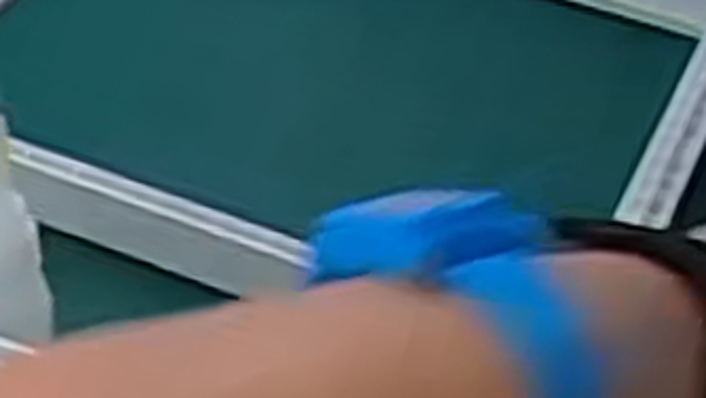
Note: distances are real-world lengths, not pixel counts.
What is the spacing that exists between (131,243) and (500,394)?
12.22 inches

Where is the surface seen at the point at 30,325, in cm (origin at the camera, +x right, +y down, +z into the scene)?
(-10.1, 4.0, 50.1)

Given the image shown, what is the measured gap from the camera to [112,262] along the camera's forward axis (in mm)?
593

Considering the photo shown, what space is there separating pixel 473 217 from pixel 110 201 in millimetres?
288

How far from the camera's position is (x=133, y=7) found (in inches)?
27.86

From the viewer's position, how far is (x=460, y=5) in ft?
2.378

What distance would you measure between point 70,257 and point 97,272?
0.039 ft

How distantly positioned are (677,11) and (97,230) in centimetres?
28.4

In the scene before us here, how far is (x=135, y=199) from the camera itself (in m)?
0.573

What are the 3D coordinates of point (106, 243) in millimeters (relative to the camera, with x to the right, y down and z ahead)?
(-90, 16, 587)

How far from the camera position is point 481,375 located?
28.6 cm

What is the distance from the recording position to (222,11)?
0.711m

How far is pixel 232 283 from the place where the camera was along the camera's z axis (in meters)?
0.568

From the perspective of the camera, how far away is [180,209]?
0.568 m

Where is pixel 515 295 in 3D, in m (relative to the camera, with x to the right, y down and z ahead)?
(0.031, 0.019, 0.311)

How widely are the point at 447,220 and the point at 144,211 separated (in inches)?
11.00

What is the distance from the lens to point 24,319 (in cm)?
50.1

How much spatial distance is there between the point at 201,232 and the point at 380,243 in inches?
10.30
